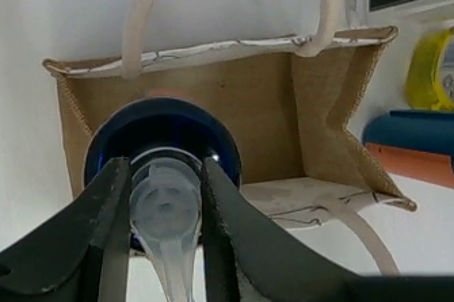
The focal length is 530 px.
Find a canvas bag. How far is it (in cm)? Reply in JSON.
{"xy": [286, 92], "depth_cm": 48.2}
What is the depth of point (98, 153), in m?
0.178
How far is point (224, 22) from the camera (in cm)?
47.6
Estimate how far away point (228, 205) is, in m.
0.107
